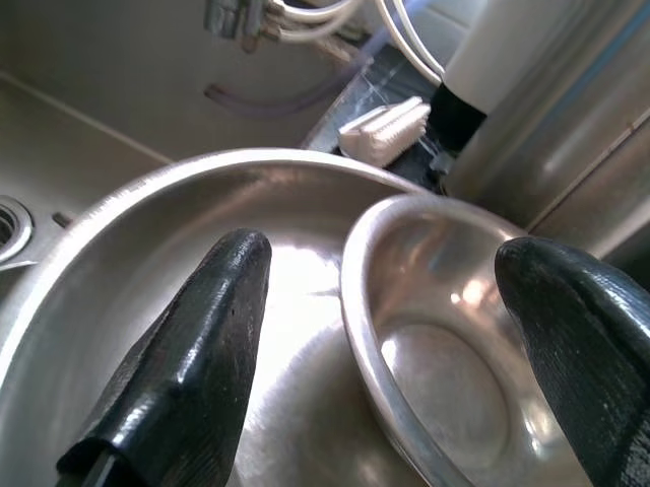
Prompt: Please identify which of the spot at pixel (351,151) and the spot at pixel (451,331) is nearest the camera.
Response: the spot at pixel (451,331)

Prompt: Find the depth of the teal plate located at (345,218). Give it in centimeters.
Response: no teal plate in this image

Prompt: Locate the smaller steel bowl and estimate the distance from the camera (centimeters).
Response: (437,377), 14.6 cm

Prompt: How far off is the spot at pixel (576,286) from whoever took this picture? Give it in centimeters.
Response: 7.1 cm

